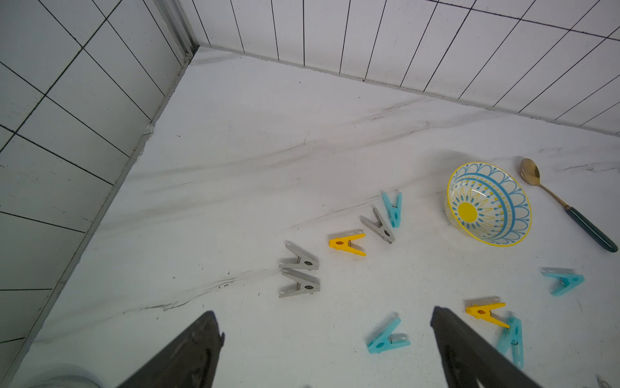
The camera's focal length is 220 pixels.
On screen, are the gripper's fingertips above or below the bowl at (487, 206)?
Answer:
In the picture, the gripper's fingertips are below the bowl at (487, 206).
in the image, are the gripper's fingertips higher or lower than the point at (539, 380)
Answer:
In the image, the gripper's fingertips appear higher than the point at (539, 380).
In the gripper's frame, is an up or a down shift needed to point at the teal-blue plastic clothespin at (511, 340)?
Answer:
Go down.
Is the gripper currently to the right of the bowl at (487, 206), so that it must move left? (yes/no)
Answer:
No.
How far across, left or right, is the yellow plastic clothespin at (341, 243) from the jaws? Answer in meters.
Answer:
Roughly 0.033 meters right.
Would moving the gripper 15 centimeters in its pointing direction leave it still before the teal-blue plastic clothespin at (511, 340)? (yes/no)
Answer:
No.
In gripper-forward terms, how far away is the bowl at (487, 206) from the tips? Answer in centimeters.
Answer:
24.4 centimeters in the pointing direction.
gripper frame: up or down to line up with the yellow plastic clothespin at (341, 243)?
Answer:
Go down.
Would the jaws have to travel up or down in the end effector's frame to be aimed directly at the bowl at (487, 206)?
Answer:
Move the gripper down.
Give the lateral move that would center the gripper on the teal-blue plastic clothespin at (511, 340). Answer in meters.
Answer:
About 0.260 meters right.
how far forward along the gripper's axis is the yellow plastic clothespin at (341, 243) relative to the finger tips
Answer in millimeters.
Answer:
197 millimeters ahead.
